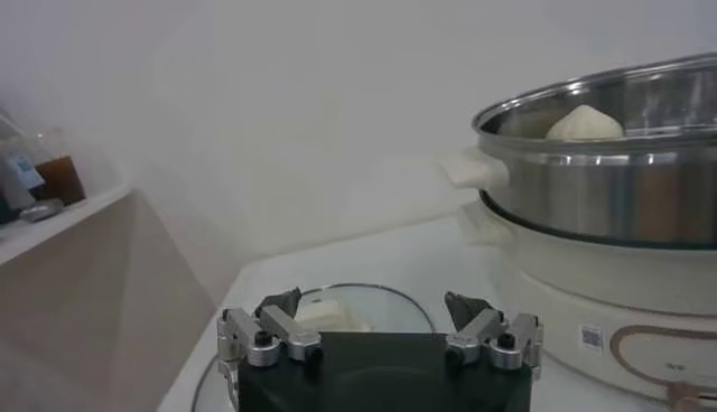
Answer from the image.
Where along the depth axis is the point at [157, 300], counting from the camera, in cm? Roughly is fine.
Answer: Approximately 79 cm.
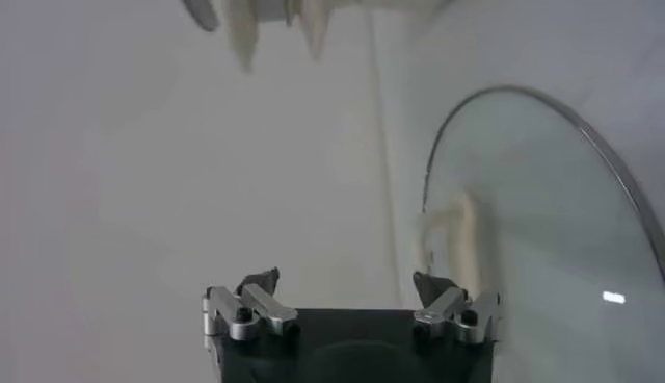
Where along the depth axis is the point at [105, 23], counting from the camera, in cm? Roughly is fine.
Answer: Approximately 53 cm.
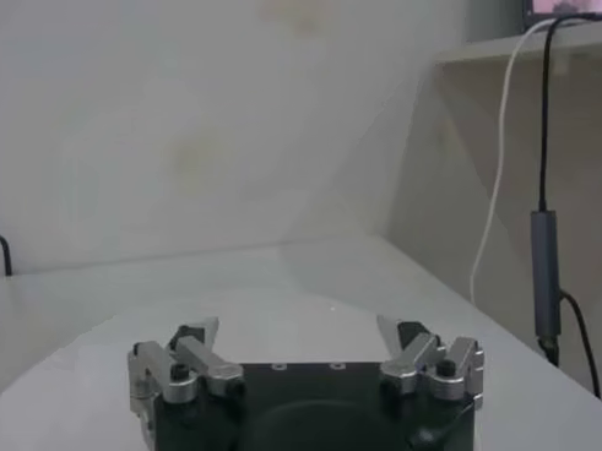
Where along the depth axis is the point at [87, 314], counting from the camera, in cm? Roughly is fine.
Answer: Approximately 42 cm.
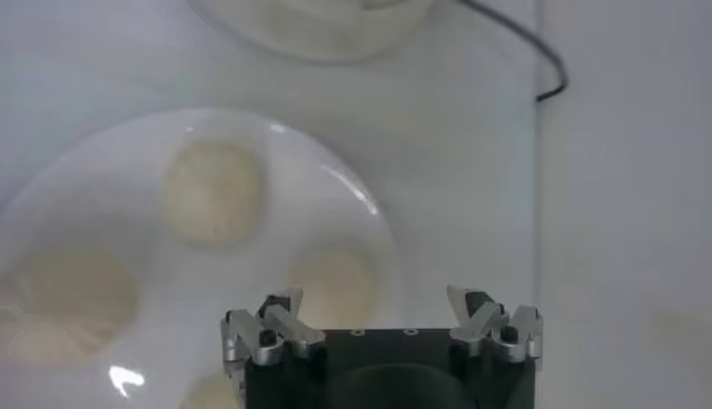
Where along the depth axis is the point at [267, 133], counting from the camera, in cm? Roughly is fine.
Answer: Approximately 32 cm.
